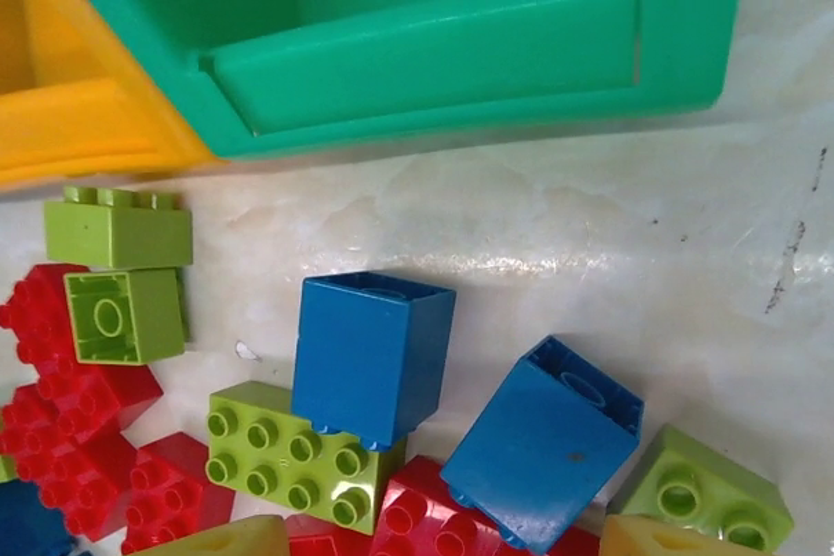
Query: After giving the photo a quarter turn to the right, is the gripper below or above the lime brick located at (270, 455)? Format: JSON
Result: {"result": "below"}
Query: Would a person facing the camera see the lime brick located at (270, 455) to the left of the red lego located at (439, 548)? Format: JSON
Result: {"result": "no"}
